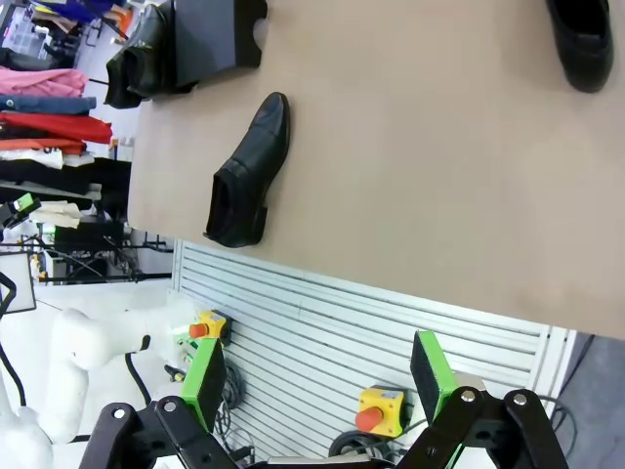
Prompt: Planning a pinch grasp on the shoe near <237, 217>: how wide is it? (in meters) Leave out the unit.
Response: 0.086

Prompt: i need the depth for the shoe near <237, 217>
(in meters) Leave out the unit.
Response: 0.551

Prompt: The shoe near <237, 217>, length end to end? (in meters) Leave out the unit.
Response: 0.272

